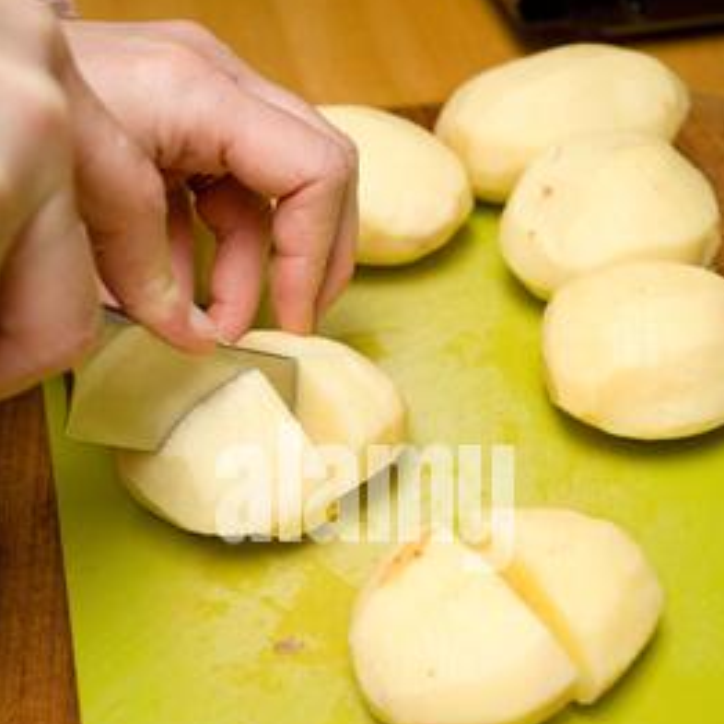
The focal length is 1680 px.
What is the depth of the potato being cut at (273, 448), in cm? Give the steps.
Endpoints: (181, 530), (366, 358)
Real size ≈ 7.0 cm
Apparent size = sqrt((366 - 181)^2 + (530 - 358)^2) = 253 px
Distance from the camera = focal length * real size / apparent size = 1680 * 7.0 / 253 = 46.5 cm
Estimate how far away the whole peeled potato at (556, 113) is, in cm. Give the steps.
Endpoints: (453, 151), (672, 71)
Real size ≈ 7.8 cm
Apparent size = sqrt((672 - 453)^2 + (151 - 71)^2) = 233 px
Distance from the camera = focal length * real size / apparent size = 1680 * 7.8 / 233 = 56.2 cm
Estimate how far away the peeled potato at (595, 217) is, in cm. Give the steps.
Endpoints: (499, 221), (720, 221)
Real size ≈ 6.8 cm
Apparent size = 720 - 499 = 221 px
Distance from the camera = focal length * real size / apparent size = 1680 * 6.8 / 221 = 51.7 cm
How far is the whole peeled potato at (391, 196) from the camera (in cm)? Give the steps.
Endpoints: (366, 105), (405, 266)
Real size ≈ 5.3 cm
Apparent size = sqrt((405 - 366)^2 + (266 - 105)^2) = 166 px
Distance from the camera = focal length * real size / apparent size = 1680 * 5.3 / 166 = 53.6 cm
